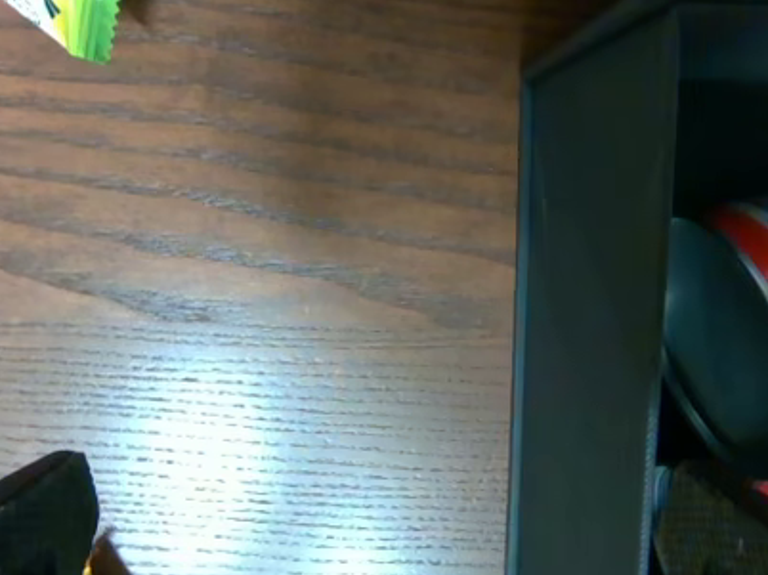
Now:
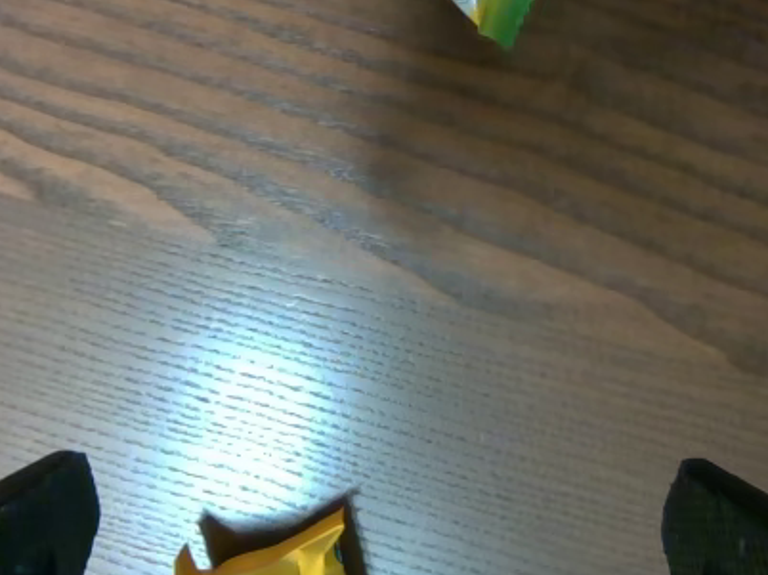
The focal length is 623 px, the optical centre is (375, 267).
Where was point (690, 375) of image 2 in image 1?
[399, 341]
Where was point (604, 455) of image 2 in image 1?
[340, 437]
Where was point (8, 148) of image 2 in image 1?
out of view
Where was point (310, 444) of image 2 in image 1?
hidden
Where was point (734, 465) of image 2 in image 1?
[464, 418]
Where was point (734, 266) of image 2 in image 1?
[410, 228]
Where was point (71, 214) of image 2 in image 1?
out of view
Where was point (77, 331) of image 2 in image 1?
out of view
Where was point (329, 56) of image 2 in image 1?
out of view
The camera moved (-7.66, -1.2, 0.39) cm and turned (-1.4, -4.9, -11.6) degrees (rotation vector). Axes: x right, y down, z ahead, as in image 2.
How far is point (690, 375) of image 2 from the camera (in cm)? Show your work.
Same point in image 1: (399, 341)
Lens distortion: small
Corrected for the turn = (399, 341) rotated by (1.4, 4.9, 11.6) degrees = (438, 335)
Shift in x = 438 − 690 = -252 px
Pixels from centre = 438 − 375 = 63 px
Depth = (focal length × move right − pixels from centre × move ahead) / shift = (623 × (-7.66) − 63 × 0.39) / (-252) = (-4772.18 − 24.57) / (-252) = -4796.75 / (-252) = 19.0 cm
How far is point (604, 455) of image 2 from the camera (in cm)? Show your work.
Same point in image 1: (340, 437)
Lens distortion: small
Corrected for the turn = (340, 437) rotated by (1.4, 4.9, 11.6) degrees = (361, 415)
Shift in x = 361 − 604 = -243 px
Pixels from centre = 361 − 375 = -14 px
Depth = (focal length × move right − pixels from centre × move ahead) / shift = (623 × (-7.66) − (-14) × 0.39) / (-243) = (-4772.18 − (-5.46)) / (-243) = -4766.72 / (-243) = 19.6 cm
